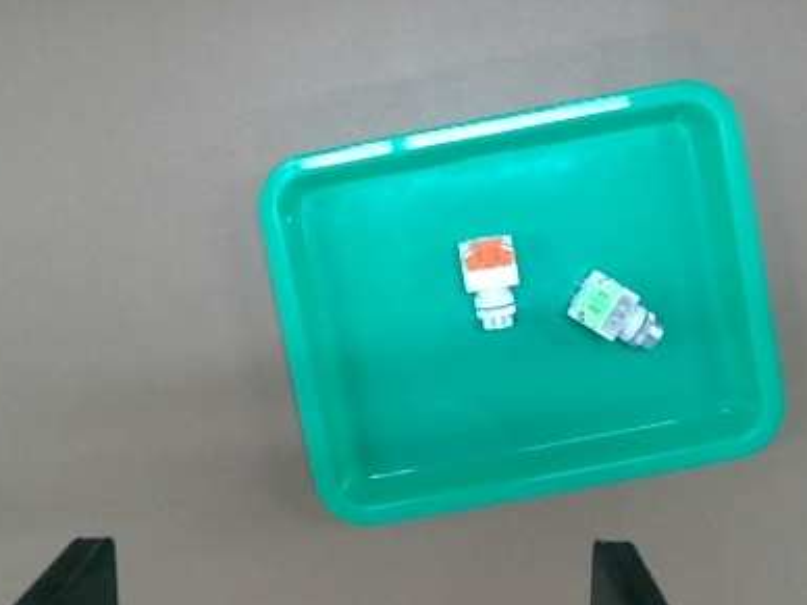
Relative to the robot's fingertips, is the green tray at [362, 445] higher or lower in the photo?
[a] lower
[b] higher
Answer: b
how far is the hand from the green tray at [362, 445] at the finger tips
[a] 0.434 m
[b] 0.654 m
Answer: a
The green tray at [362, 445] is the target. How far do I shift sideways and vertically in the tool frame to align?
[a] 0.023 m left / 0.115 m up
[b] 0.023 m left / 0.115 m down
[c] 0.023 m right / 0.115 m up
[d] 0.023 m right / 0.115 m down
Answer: b
